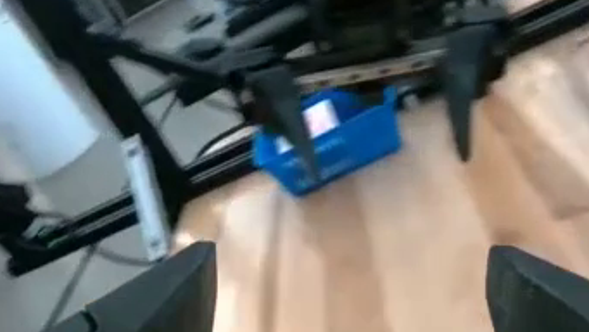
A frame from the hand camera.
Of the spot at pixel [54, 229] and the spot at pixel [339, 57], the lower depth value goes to the spot at pixel [339, 57].
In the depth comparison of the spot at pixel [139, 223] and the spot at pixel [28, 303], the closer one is the spot at pixel [139, 223].
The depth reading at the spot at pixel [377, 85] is 377 millimeters.
